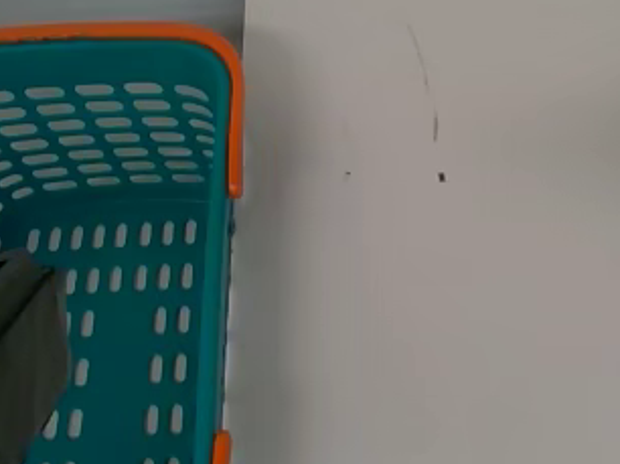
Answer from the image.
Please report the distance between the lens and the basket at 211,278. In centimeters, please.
41.6 centimetres.

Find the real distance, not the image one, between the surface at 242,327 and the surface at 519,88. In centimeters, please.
23.1 centimetres.

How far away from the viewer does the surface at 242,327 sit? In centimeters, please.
46.7 centimetres.

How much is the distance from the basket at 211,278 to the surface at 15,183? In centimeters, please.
28.6 centimetres.

